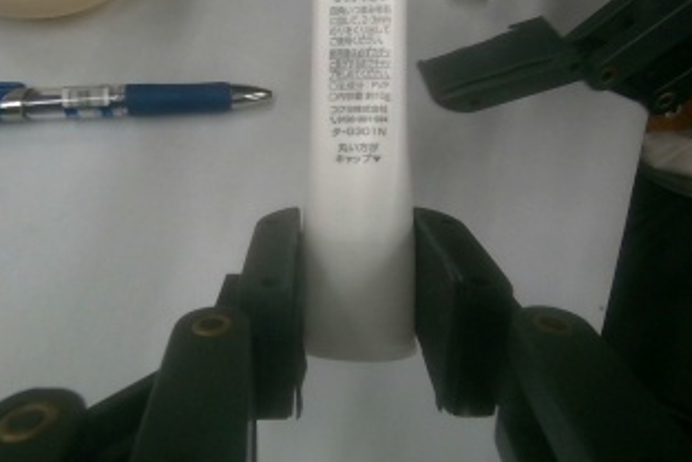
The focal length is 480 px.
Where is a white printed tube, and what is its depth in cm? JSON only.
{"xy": [359, 213], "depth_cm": 9.3}
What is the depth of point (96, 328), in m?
0.167
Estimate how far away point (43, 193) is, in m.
0.173
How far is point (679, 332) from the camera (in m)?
0.273
